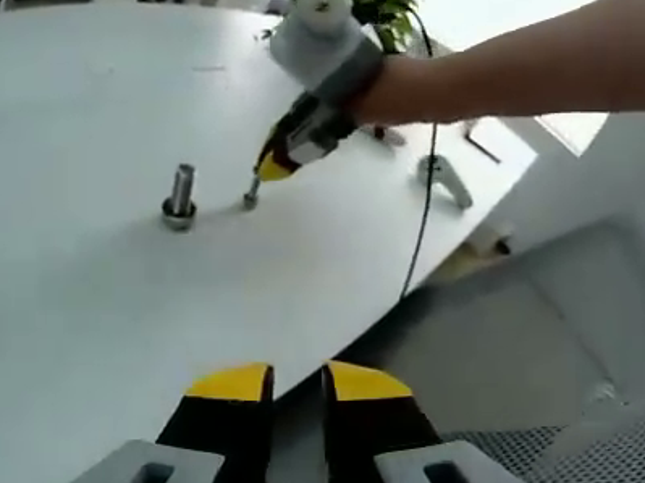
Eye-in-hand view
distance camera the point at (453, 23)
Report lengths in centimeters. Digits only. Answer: 223.9
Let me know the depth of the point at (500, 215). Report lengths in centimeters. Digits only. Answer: 238.1
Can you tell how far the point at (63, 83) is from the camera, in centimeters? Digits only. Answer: 39.8
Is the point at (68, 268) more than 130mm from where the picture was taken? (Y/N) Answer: Y
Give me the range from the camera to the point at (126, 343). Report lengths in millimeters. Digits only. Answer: 231
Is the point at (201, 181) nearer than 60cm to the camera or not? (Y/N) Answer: Y
